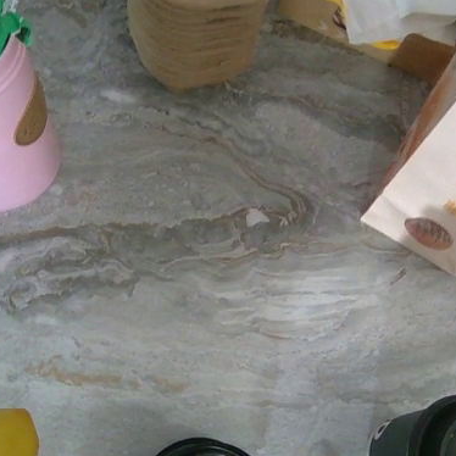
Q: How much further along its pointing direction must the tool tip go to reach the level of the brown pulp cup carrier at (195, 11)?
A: Roughly 32.8 centimetres.
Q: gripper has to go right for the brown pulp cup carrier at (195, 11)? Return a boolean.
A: False
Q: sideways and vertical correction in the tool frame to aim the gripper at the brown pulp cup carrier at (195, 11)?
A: Left: 5.7 centimetres, up: 8.1 centimetres.
